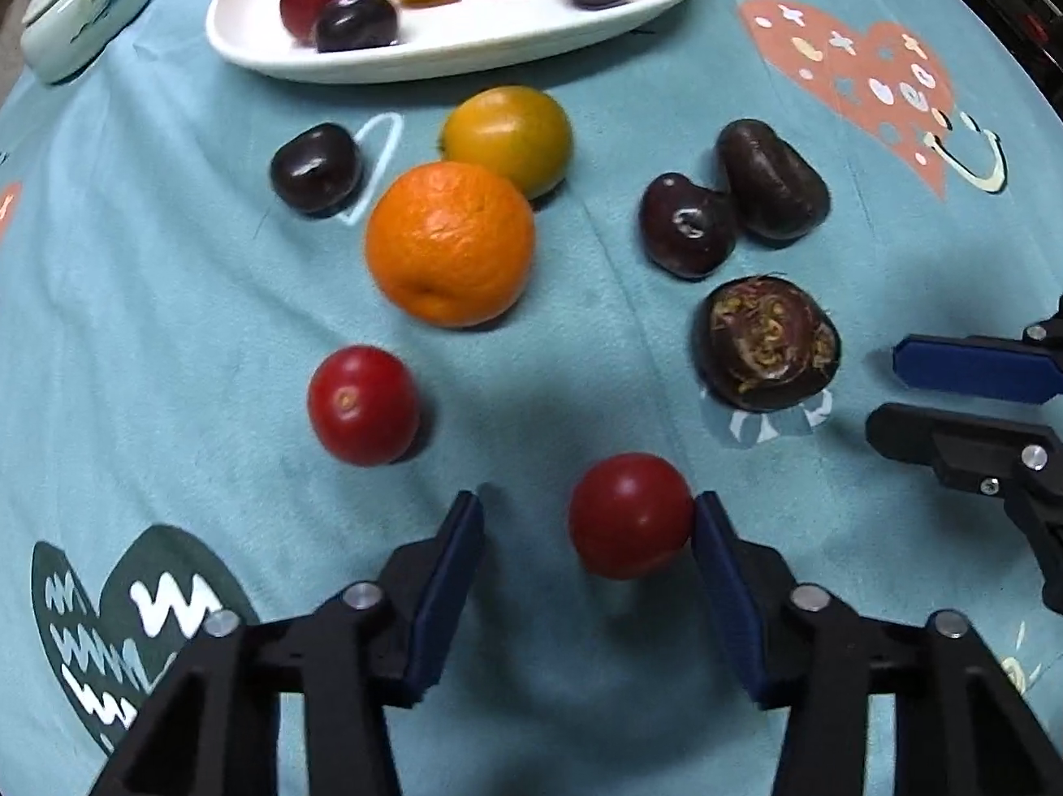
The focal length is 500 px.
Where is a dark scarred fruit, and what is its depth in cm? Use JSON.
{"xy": [767, 354], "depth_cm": 12.8}
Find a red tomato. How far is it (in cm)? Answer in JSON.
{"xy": [629, 515], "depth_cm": 10.9}
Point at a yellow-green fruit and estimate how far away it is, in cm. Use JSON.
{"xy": [509, 138], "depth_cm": 12.8}
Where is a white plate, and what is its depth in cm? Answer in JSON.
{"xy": [276, 33], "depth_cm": 16.2}
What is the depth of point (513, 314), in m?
0.145
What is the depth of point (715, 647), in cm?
12.2
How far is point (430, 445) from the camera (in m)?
0.131
